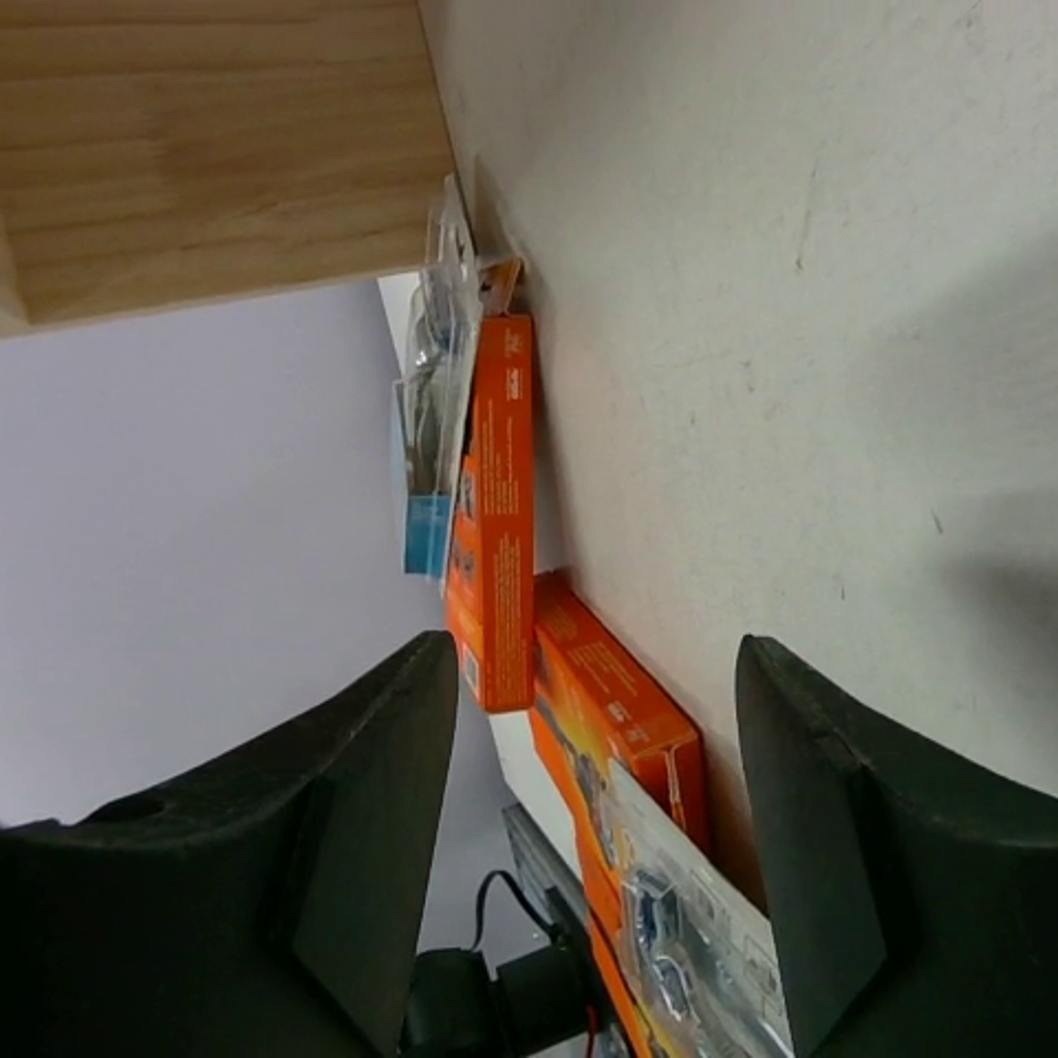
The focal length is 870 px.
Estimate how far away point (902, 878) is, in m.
0.064
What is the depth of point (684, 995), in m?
0.262
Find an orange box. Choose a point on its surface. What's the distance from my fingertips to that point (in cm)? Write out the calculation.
Where the fingertips would meet: pixel (580, 635), depth: about 14.9 cm
Orange box: pixel (492, 541), depth: about 37.3 cm
Ahead = object depth - fingertip depth = 37.3 - 14.9 = 22.4 cm
Right of the fingertips: about -4.2 cm
Down from the fingertips: about -1.2 cm
Total distance = sqrt(ahead^2 + right^2 + down^2) = sqrt(22.4^2 + (-4.2)^2 + (-1.2)^2) = 22.8 cm
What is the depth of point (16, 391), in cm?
78.4
